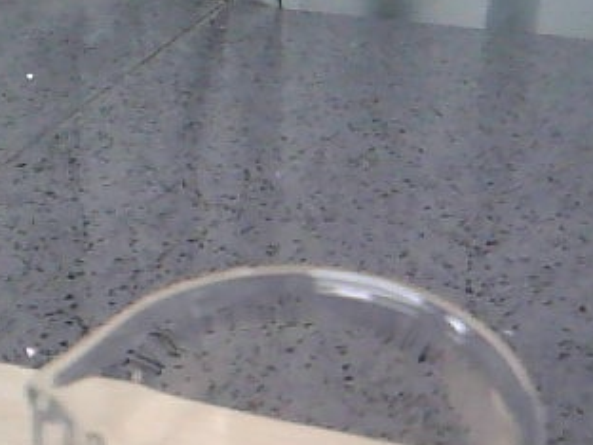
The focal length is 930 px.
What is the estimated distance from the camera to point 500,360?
0.675 ft

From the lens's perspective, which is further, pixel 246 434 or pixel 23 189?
pixel 23 189

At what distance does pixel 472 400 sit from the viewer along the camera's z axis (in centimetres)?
19.6

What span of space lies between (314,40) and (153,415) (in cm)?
35.1

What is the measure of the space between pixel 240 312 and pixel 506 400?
82 millimetres

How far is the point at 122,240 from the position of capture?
276 mm

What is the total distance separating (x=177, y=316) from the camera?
112 millimetres

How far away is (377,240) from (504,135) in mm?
96

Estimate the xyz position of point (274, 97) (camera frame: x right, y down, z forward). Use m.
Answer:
(-0.009, -0.050, 0.379)

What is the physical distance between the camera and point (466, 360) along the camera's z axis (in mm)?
207

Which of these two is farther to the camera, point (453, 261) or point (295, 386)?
point (453, 261)

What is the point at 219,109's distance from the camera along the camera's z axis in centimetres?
36.8

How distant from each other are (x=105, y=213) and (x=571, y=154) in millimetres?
164

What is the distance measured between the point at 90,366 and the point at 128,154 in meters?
0.233

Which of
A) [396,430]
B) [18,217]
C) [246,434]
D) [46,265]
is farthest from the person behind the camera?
[18,217]

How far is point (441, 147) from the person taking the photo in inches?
13.33

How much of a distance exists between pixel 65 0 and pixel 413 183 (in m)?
0.262

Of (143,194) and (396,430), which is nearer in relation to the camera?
(396,430)

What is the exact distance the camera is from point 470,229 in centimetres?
28.3

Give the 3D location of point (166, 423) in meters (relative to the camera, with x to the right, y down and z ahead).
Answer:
(-0.017, 0.026, 0.118)

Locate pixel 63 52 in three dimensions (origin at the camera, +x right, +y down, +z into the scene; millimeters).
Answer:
(-104, -75, 425)

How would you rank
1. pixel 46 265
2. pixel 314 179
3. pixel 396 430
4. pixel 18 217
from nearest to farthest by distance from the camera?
1. pixel 396 430
2. pixel 46 265
3. pixel 18 217
4. pixel 314 179

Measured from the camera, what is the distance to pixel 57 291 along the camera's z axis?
25.1cm
